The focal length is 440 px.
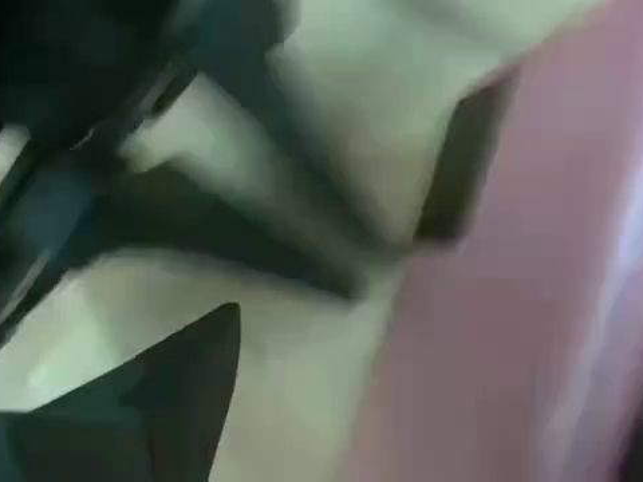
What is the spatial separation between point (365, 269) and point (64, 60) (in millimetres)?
98

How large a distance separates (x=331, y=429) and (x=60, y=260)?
0.301 feet

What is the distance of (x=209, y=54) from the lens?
97 mm

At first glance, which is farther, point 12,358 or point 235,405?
point 12,358

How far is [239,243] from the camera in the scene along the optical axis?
12.0 cm

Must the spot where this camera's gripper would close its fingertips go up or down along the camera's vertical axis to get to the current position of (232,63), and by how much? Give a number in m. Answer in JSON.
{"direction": "up", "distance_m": 0.060}

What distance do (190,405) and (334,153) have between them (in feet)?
0.342

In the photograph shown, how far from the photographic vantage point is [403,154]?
0.467 feet

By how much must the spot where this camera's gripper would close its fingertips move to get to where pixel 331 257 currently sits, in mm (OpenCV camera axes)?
(-4, -14, 37)

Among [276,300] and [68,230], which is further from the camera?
[276,300]

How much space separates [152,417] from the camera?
58 mm

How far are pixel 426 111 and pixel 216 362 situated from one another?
10.2cm

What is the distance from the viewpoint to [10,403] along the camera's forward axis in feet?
0.700

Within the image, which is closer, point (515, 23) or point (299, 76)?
point (515, 23)

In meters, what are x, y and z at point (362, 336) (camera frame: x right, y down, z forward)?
(0.013, 0.030, 0.137)

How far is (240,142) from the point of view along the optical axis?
17.5 centimetres

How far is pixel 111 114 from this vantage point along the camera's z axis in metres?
0.104

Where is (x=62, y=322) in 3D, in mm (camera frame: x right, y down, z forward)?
(-126, 39, 206)

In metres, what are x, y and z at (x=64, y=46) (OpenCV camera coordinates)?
(-0.056, -0.043, 0.093)

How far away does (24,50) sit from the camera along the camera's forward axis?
90 mm

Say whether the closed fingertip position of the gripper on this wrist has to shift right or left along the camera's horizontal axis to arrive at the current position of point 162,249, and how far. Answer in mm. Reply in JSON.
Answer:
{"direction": "left", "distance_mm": 50}

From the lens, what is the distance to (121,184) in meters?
0.105

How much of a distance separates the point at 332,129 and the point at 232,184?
0.152 feet

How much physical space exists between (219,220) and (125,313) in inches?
3.87

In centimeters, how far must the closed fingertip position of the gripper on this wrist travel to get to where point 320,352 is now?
3.7

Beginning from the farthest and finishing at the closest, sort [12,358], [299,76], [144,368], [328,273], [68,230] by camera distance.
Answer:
[12,358] > [299,76] > [328,273] > [68,230] > [144,368]

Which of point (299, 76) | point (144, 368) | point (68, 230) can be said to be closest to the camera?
point (144, 368)
